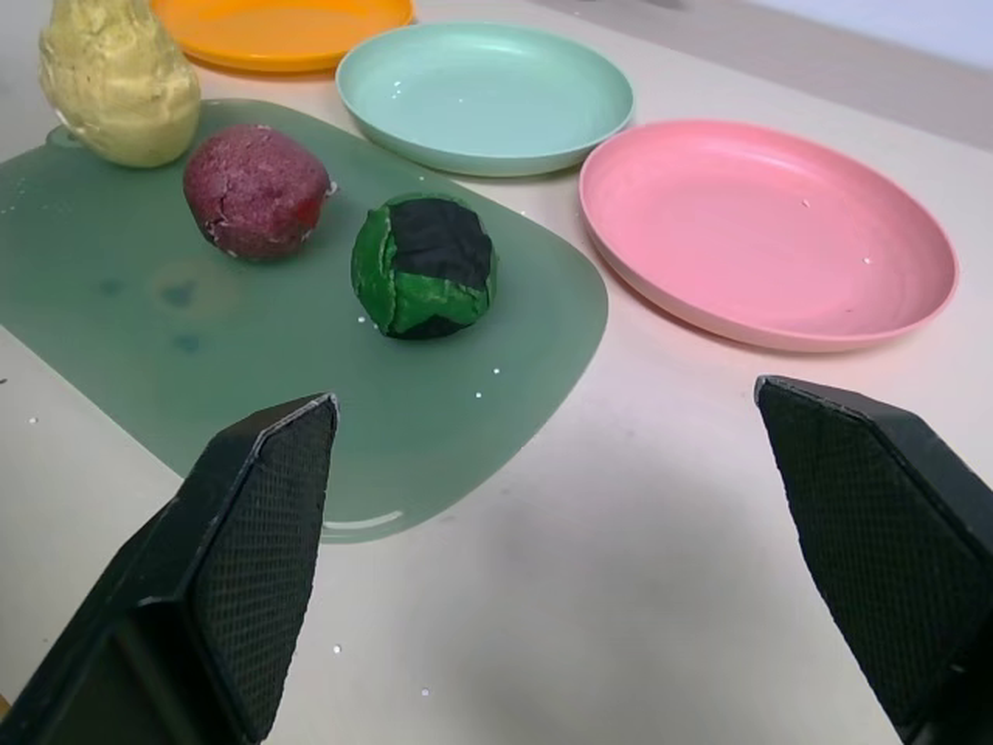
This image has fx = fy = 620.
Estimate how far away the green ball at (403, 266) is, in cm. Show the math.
Actual size ≈ 5.7 cm
Edge pixels: (351, 266), (495, 266)
Apparent size = 495 - 351 = 144 px
Distance from the camera = focal length × actual size / apparent size = 620 × 5.7 / 144 = 24.5 cm
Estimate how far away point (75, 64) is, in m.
0.281
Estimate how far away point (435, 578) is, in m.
0.200
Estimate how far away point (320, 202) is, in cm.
28.2
